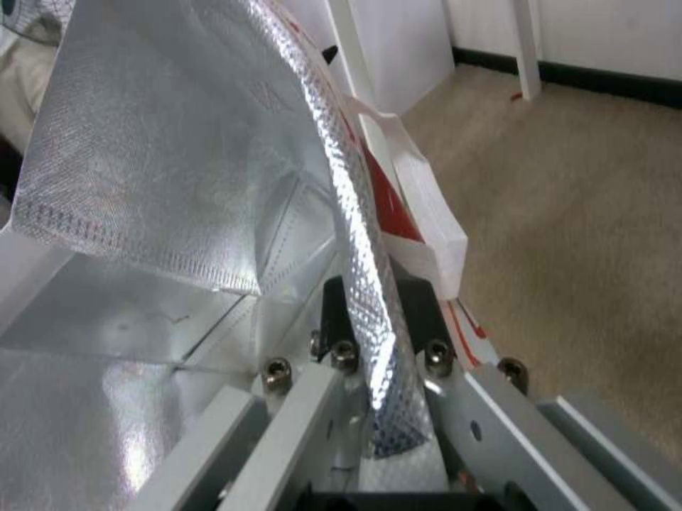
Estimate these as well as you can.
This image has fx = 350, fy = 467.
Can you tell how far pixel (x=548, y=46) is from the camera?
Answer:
40.1 in
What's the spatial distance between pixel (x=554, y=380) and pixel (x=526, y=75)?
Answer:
30.0 in
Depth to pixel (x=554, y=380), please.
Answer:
22.8 in
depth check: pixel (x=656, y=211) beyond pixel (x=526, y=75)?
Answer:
No
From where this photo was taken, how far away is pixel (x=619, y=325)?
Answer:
23.0 in
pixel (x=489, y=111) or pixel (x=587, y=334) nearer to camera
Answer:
Pixel (x=587, y=334)
